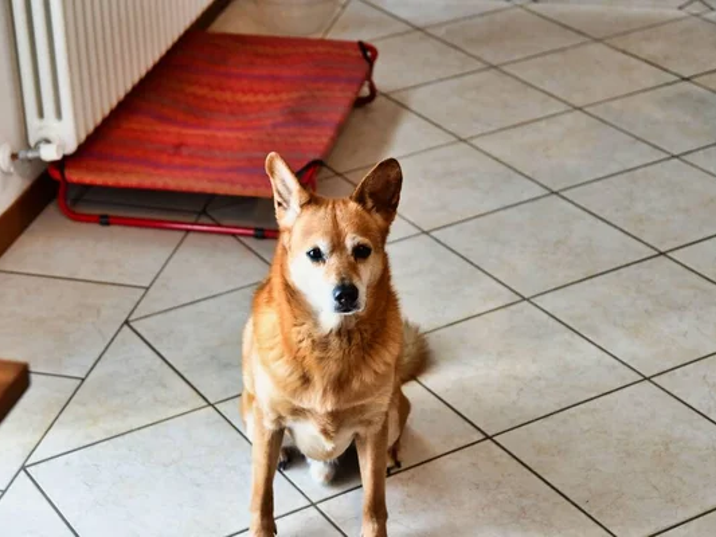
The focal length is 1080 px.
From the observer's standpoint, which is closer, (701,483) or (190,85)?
(701,483)

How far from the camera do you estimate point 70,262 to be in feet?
8.76

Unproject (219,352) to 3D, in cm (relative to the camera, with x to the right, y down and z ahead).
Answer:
(-31, 19, 238)

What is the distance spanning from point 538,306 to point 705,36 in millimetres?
1922

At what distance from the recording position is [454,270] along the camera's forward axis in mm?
2686

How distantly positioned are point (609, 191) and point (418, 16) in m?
1.44

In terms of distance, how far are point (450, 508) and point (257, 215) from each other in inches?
45.6

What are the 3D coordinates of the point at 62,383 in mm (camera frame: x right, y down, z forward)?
(-622, 242, 2267)

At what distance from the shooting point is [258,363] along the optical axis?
179 centimetres

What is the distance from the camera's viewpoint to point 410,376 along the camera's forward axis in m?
2.28

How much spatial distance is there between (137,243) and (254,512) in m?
1.09

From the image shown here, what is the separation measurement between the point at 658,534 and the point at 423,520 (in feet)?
1.37

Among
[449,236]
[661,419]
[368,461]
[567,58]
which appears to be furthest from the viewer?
[567,58]

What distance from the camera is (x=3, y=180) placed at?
8.84ft

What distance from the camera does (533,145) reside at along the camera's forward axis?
326 centimetres

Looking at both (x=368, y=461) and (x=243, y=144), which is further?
(x=243, y=144)

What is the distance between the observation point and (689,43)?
12.9 feet

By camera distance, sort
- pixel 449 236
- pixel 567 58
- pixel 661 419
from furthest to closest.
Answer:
pixel 567 58 > pixel 449 236 > pixel 661 419

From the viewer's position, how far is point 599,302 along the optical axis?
2575 millimetres

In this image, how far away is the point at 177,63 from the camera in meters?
3.37

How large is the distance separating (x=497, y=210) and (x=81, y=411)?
4.22 ft

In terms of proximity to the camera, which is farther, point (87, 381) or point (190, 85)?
point (190, 85)

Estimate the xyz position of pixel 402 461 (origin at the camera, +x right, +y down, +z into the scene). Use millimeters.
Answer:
(86, 374, 2093)
